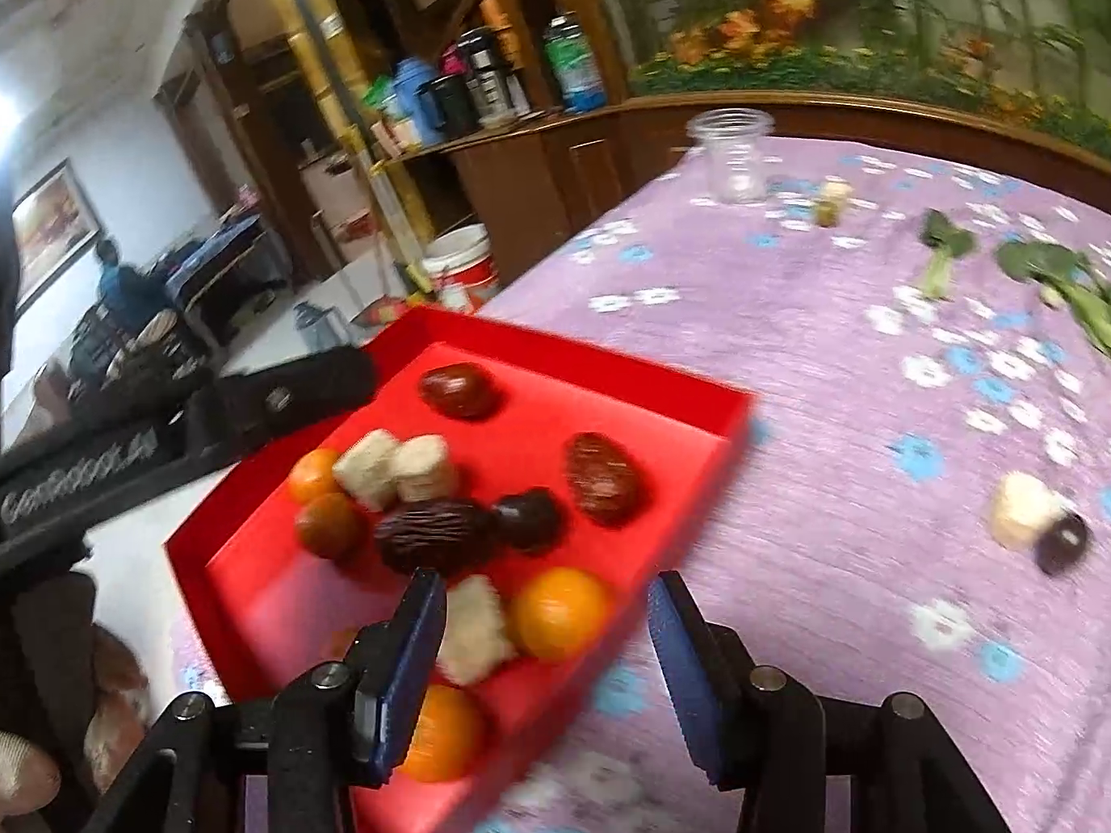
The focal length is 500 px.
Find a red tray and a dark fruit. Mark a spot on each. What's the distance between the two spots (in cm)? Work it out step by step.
Red tray: pixel (266, 607), depth ≈ 22.2 cm
Dark fruit: pixel (531, 520), depth ≈ 19.6 cm
Difference in the image plane ≈ 15.0 cm
Depth difference = 22.2 - 19.6 = 2.6 cm
Total distance = sqrt(difference in the image plane^2 + depth difference^2) = sqrt(15.0^2 + 2.6^2) = 15.2 cm
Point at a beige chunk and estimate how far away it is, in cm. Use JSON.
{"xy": [365, 475], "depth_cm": 22.4}
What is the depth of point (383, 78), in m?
1.416
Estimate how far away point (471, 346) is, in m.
0.312
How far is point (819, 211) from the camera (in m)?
0.332
